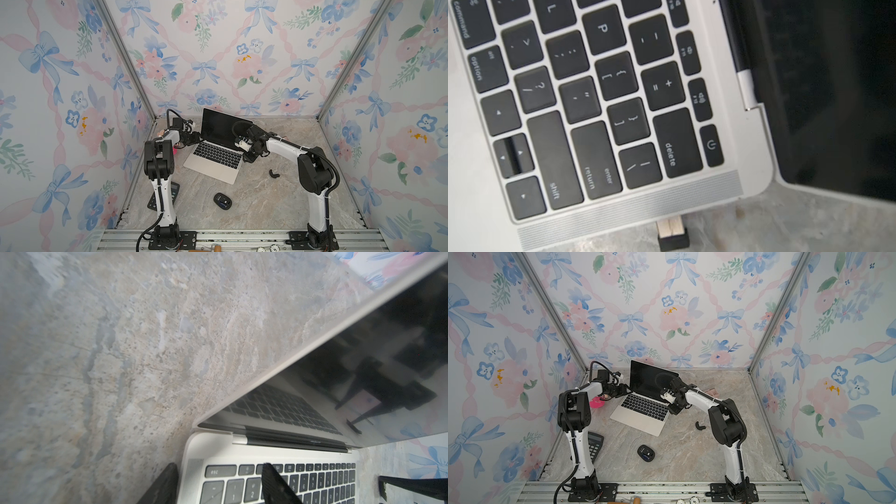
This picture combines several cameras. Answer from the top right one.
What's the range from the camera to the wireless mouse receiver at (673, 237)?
12.4 cm
